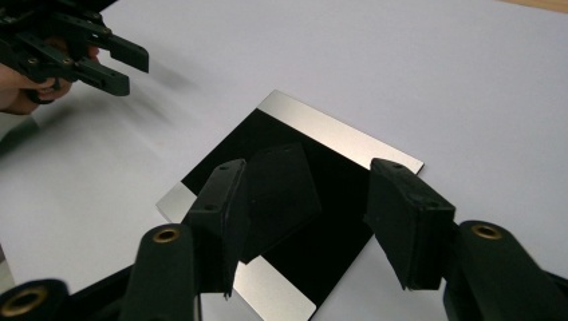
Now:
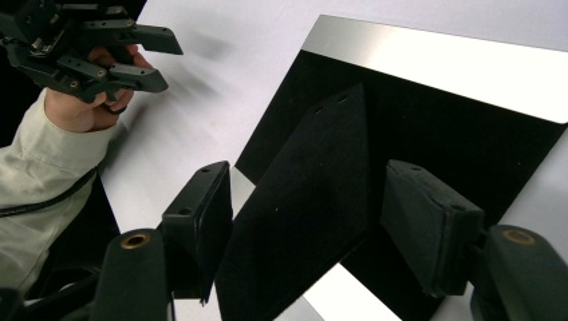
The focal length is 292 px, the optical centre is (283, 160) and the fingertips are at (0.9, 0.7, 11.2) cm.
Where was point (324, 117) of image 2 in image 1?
[274, 157]
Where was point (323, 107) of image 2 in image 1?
[271, 151]
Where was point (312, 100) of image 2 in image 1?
[262, 145]
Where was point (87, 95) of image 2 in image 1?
[40, 75]
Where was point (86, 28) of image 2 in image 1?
[57, 18]
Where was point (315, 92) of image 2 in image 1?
[264, 140]
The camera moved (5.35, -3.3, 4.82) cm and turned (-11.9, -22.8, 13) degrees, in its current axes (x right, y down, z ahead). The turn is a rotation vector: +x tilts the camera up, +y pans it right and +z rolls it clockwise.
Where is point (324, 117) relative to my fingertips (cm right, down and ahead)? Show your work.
Same point in image 1: (274, 157)
Lens distortion: small
With the camera's turn undone = (274, 157) rotated by (11.9, 22.8, -13) degrees = (388, 81)
Shift in x = 388 - 324 = 64 px
Pixels from centre = 388 - 283 = 105 px
Depth = (focal length × move right - pixels from centre × move ahead) / shift = (292 × 5.35 - 105 × 4.82) / 64 = (1562.2 - 506.1) / 64 = 1056.1 / 64 = 16.5 cm
Right of the camera = (x - centre x) × depth / focal length = (324 - 283) × 16.5 / 292 = 2.3 cm
Down from the camera = (y - centre y) × depth / focal length = (117 - 160) × 16.5 / 292 = -2.4 cm
From the fingertips = (right, down, depth) - fingertips = (2.3, -2.4, 16.5) - (0.9, 0.7, 11.2) = (1.4, -3.1, 5.3) cm
If I closed now, would that point be between the fingertips? no
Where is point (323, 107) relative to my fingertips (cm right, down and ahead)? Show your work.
Same point in image 1: (271, 151)
Lens distortion: small
With the camera's turn undone = (271, 151) rotated by (11.9, 22.8, -13) degrees = (383, 75)
Shift in x = 383 - 323 = 60 px
Pixels from centre = 383 - 283 = 100 px
Depth = (focal length × move right - pixels from centre × move ahead) / shift = (292 × 5.35 - 100 × 4.82) / 60 = (1562.2 - 482) / 60 = 1080.2 / 60 = 18.0 cm
Right of the camera = (x - centre x) × depth / focal length = (323 - 283) × 18.0 / 292 = 2.5 cm
Down from the camera = (y - centre y) × depth / focal length = (107 - 160) × 18.0 / 292 = -3.3 cm
From the fingertips = (right, down, depth) - fingertips = (2.5, -3.3, 18.0) - (0.9, 0.7, 11.2) = (1.6, -4.0, 6.8) cm
If I closed now, would that point be between the fingertips? no
